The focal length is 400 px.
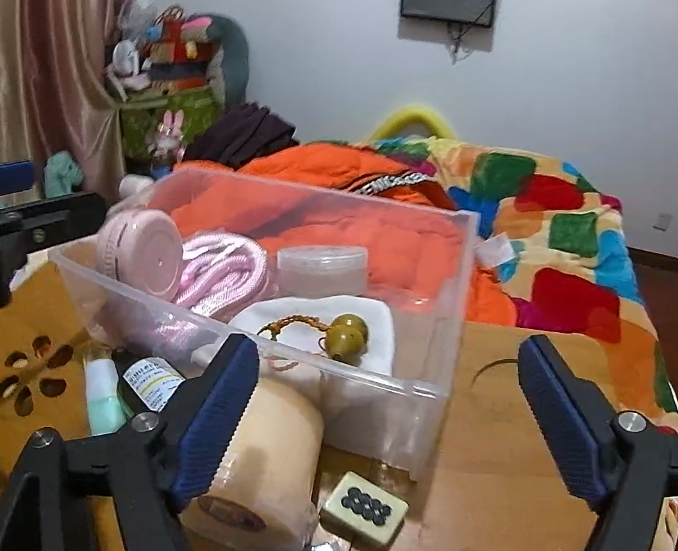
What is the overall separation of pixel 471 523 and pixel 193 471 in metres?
0.16

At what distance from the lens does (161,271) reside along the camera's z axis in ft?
0.75

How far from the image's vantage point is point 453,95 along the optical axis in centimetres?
155.6

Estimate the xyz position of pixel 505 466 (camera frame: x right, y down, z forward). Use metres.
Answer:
(0.089, 0.109, 0.190)

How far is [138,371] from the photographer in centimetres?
18.9

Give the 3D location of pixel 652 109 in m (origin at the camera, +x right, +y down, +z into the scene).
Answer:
(1.379, -0.715, 1.230)

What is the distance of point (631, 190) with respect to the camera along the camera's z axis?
147.1cm

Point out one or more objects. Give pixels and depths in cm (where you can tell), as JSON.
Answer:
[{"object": "white cloth", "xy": [322, 317]}, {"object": "olive gourd charm", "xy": [348, 339], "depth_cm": 17.5}, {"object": "beige tape roll", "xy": [264, 467], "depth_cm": 13.4}, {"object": "mahjong tile", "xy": [365, 507], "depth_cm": 15.9}]

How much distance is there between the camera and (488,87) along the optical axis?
1485mm

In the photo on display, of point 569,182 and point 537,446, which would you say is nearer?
point 537,446

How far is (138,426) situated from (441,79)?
69.91 inches

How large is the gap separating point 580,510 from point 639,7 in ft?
6.17

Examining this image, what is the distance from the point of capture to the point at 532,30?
1.27 meters

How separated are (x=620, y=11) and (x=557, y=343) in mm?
1715

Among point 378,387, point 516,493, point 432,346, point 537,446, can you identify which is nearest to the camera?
point 378,387

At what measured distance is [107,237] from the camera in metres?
0.20

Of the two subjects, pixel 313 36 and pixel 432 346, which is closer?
pixel 432 346

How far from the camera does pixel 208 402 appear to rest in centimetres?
8.3
